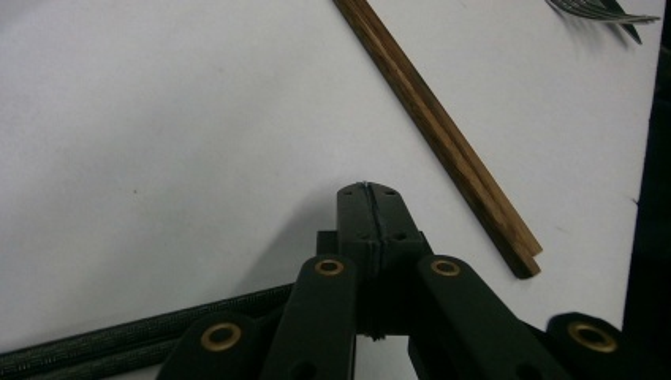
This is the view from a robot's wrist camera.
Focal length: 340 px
From the lens, the spot at (102, 60) is about 4.5 in away.
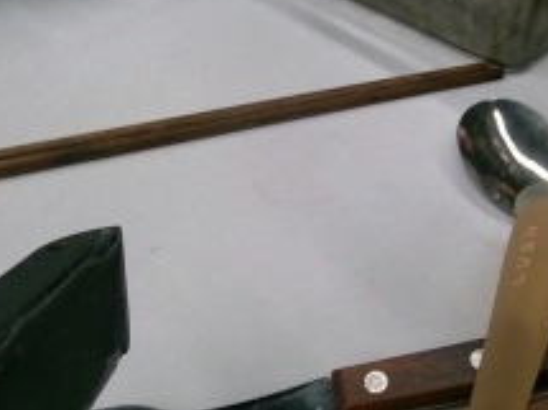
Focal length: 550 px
From the lens, the spot at (521, 329) is about 4.8 in away.
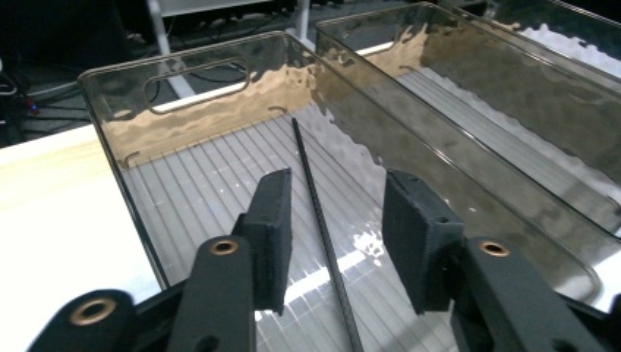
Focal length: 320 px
From the lens, the spot at (69, 33) is about 45.6 in away.
